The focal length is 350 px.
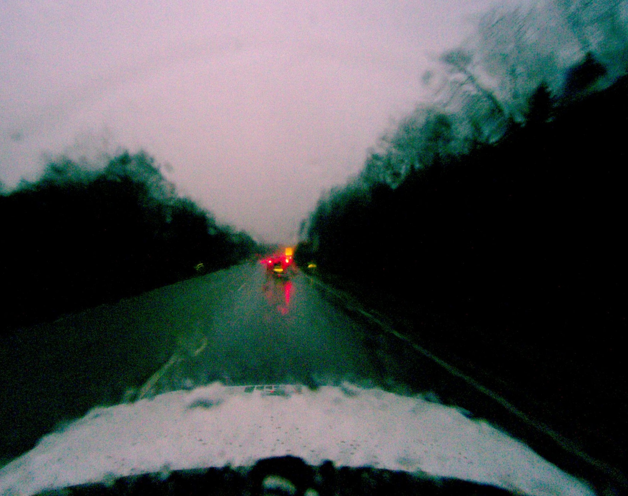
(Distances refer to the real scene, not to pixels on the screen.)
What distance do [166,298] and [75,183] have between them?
36.7ft

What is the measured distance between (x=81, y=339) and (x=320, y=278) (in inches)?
673

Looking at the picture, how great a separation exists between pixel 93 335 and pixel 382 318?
6.27 metres

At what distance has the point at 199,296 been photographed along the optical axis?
12105 millimetres

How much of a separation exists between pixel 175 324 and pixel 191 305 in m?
2.85

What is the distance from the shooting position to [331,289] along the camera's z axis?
15097 mm

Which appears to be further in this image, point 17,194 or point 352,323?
point 17,194

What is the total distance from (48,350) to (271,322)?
162 inches

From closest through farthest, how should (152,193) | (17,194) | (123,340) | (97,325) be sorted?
(123,340), (97,325), (17,194), (152,193)

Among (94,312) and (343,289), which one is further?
(343,289)

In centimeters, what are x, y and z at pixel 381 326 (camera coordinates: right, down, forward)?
(137, 165, 760)

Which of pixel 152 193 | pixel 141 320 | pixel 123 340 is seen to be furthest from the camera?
pixel 152 193

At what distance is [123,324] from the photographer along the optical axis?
23.9ft

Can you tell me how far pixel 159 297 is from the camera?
11981 millimetres

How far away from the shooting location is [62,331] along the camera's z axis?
259 inches

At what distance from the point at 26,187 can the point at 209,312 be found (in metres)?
14.0

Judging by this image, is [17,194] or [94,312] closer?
[94,312]

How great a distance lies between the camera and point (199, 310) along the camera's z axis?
9.24 metres

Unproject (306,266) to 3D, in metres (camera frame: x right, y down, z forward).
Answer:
(-0.67, 1.59, 29.16)

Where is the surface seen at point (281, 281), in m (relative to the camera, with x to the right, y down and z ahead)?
(-2.22, 2.19, 23.03)

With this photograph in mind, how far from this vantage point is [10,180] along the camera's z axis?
15.8 metres

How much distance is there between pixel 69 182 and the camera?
18190 millimetres

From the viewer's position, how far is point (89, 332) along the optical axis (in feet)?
21.4
